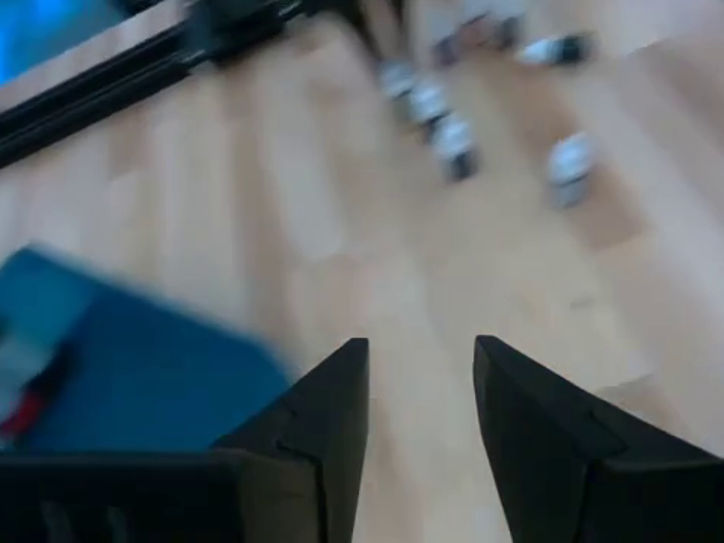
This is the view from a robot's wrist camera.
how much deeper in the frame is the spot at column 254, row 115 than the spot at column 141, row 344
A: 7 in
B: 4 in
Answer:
B
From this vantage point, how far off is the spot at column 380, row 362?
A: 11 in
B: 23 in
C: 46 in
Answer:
A
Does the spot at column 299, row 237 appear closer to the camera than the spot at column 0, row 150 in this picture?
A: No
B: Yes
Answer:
B
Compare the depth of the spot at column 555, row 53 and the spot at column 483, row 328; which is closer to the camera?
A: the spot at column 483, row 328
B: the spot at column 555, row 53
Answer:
A
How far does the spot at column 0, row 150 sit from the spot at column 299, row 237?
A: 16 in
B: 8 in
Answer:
A
